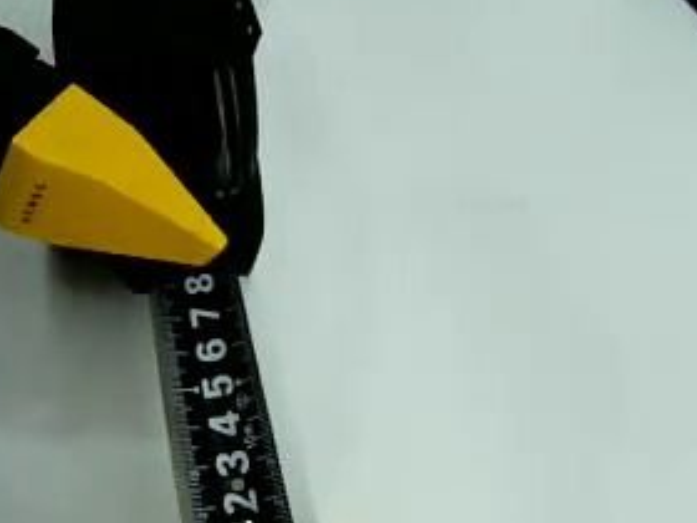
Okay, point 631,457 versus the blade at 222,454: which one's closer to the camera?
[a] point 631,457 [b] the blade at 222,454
b
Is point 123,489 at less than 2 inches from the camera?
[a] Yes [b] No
b
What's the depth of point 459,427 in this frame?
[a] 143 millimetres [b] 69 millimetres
a
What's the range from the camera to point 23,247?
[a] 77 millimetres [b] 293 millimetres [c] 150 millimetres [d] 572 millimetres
c
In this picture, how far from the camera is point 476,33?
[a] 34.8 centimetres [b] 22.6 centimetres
b
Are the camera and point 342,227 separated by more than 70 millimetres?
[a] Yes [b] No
a
